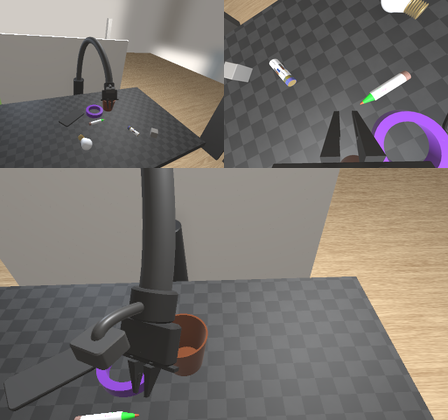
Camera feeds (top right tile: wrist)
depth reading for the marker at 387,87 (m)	0.172
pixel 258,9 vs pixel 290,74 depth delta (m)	1.232
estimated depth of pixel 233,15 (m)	1.517
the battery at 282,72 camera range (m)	0.210
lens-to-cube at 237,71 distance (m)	0.219
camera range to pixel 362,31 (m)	0.215
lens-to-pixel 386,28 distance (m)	0.207
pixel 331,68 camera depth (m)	0.214
